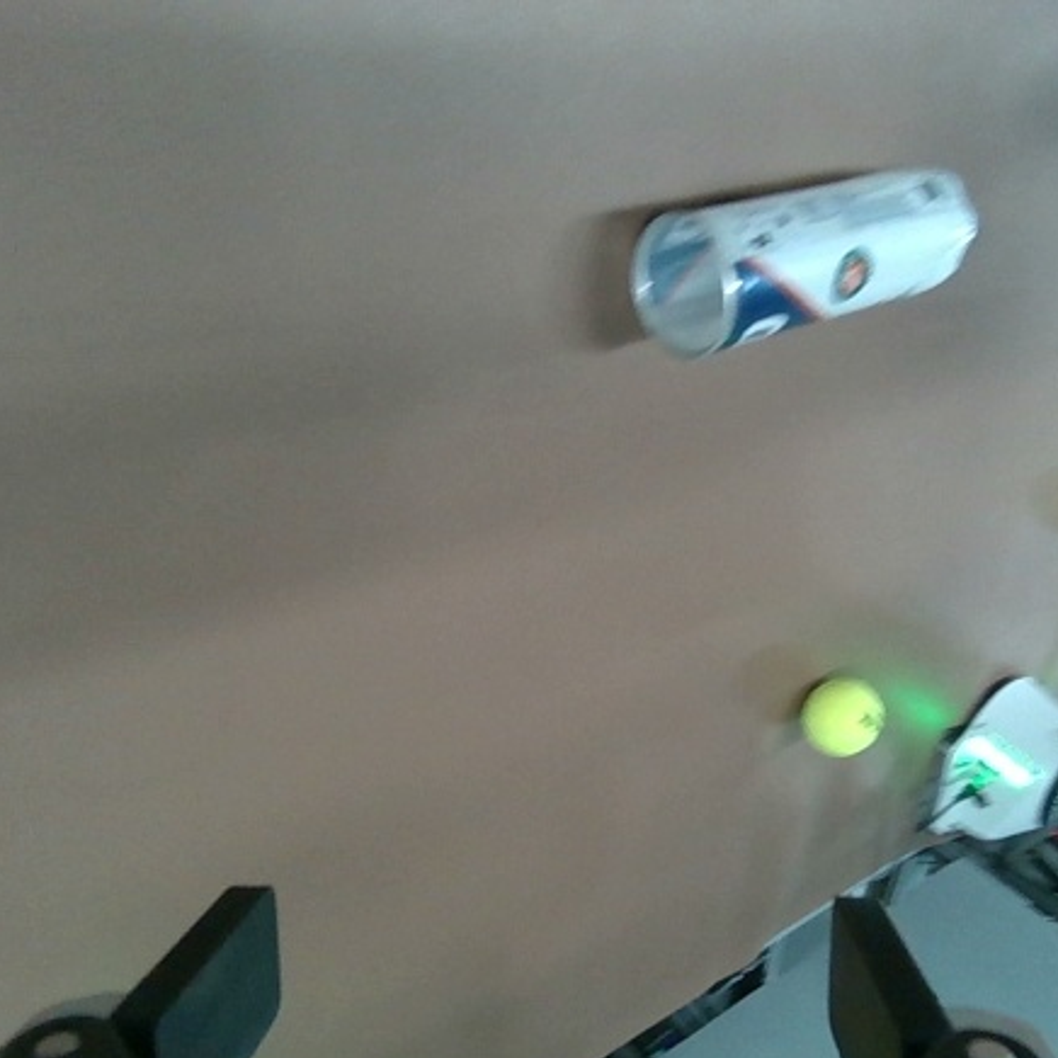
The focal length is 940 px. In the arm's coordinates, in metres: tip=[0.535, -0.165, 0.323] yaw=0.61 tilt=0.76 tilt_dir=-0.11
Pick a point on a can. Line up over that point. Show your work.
Can: pixel (734, 272)
Where the gripper would land: (124, 411)
Gap right in the image ≈ 0.284 m
Gap up in the image ≈ 0.021 m
Image right, in the arm's axes = (cos(yaw), sin(yaw)) = (cos(0.61), sin(0.61)) = (0.820, 0.573)
Image up, in the arm's axes = (-sin(yaw), cos(yaw)) = (-0.573, 0.820)
Move = gap right × image right + gap up × image up = 0.284 × (0.820, 0.573) + 0.021 × (-0.573, 0.820) = (0.221, 0.180) m
Goal = tip + move = (0.535, -0.165) + (0.221, 0.180) = (0.756, 0.015) m
Length of the move = √(0.221² + 0.180²) = 0.285 m
Lined up to begin with (within 0.02 m)? 0.285 ≥ 0.02, so no
